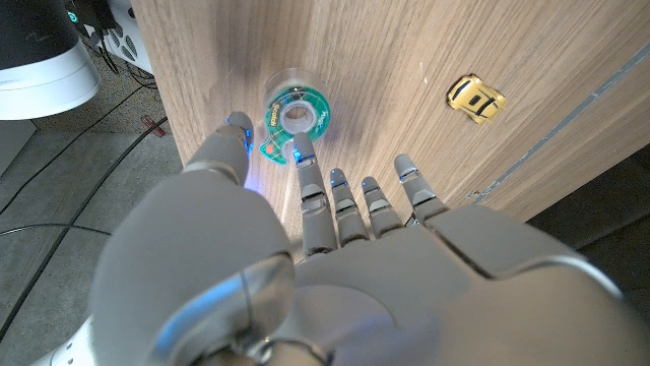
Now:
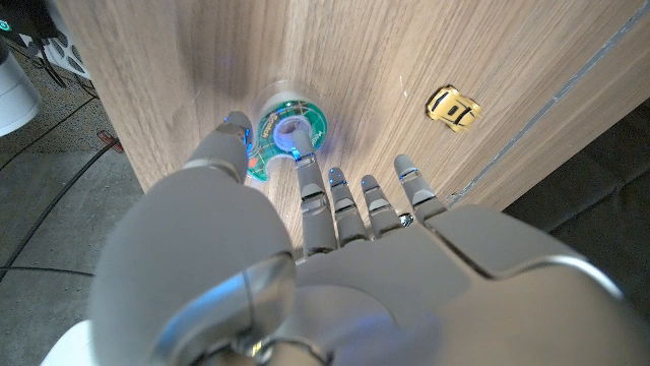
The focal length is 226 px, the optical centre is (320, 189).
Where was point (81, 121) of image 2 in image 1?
[129, 106]
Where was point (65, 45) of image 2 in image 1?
[120, 35]
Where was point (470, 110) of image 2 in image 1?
[494, 101]
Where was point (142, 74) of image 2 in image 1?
[187, 50]
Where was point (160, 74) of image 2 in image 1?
[202, 51]
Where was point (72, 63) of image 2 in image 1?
[125, 52]
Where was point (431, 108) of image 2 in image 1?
[451, 96]
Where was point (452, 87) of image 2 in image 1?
[475, 76]
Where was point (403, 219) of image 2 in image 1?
hidden
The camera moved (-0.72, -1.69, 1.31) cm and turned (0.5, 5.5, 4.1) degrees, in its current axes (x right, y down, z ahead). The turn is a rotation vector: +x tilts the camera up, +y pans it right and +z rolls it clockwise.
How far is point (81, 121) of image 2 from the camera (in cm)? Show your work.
Match in image 1: (129, 106)
Lens distortion: small, but non-square pixels can throw off triangulation
Depth ≈ 91.8 cm
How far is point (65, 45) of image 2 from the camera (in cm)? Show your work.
Match in image 1: (120, 35)
Lens distortion: small, but non-square pixels can throw off triangulation
Depth ≈ 55.1 cm
